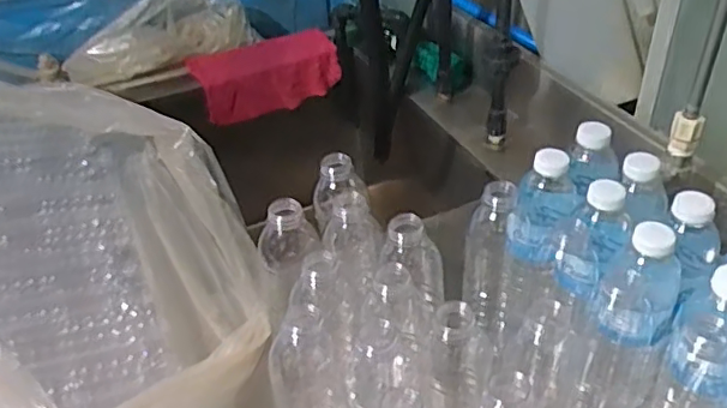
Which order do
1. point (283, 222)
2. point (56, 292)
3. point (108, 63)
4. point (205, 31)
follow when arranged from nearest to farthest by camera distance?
point (283, 222) < point (56, 292) < point (108, 63) < point (205, 31)

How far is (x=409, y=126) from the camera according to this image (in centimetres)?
115.7

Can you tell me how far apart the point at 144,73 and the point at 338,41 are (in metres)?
0.367

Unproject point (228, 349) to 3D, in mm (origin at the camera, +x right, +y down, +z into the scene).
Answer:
(-126, 136, 631)

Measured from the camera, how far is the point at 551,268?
0.610 m

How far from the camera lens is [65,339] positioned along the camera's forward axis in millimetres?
749

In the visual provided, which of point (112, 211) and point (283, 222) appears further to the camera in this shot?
point (112, 211)

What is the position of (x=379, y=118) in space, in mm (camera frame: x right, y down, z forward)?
(22, -118, 930)

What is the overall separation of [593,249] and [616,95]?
16.78 inches

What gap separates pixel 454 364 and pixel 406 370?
41 mm

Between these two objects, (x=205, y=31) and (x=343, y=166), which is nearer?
(x=343, y=166)

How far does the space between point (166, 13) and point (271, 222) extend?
0.903 metres

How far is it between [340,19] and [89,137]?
1.690ft

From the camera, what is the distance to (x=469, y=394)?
1.841 feet

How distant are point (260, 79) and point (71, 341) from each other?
0.660m

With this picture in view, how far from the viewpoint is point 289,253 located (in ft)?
2.028

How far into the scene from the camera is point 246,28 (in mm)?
1336

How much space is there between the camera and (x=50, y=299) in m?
0.906

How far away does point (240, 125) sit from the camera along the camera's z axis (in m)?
1.312

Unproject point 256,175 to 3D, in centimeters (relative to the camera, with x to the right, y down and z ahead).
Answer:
(-21.4, -5.6, 134.6)

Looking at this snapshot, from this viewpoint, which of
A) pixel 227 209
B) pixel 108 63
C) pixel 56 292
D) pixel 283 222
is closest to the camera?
pixel 283 222

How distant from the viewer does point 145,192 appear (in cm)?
86.9

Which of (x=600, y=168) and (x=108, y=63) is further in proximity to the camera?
(x=108, y=63)
